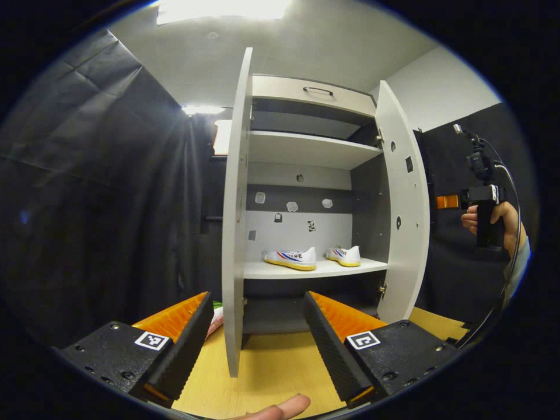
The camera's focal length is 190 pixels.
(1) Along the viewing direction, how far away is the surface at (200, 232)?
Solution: approx. 1.042 meters
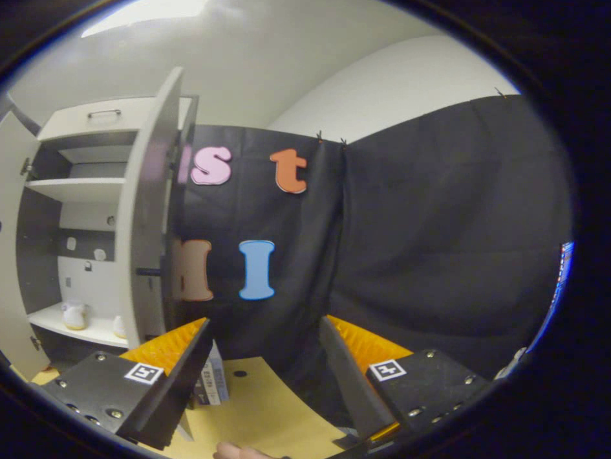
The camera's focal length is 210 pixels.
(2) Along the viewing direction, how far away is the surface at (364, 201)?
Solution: approx. 1.019 meters
